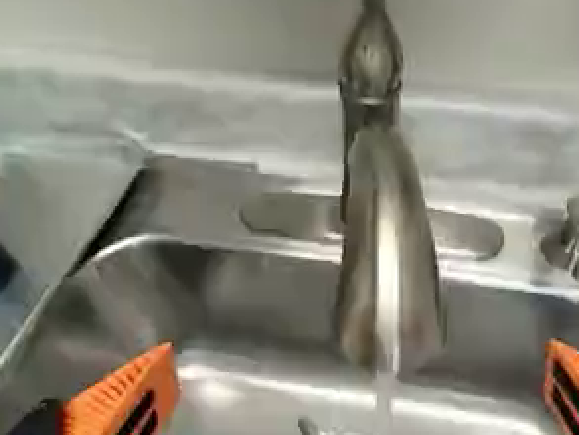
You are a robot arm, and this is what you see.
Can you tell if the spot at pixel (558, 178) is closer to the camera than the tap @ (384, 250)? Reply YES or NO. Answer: NO
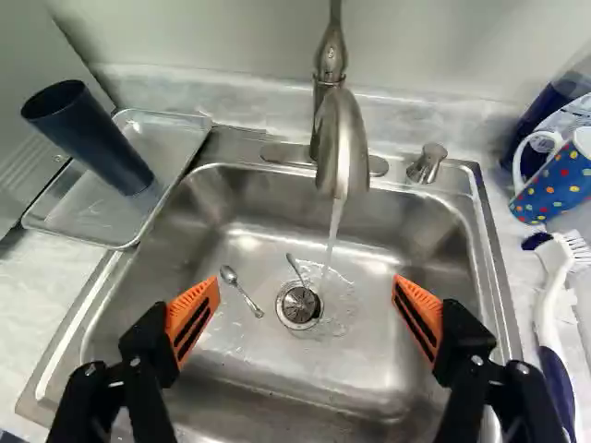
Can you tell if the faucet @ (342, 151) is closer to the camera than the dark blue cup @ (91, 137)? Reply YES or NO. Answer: YES
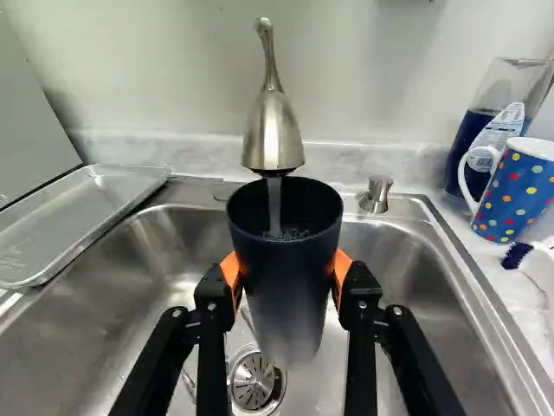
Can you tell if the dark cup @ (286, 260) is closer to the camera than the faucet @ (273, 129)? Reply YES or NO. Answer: YES
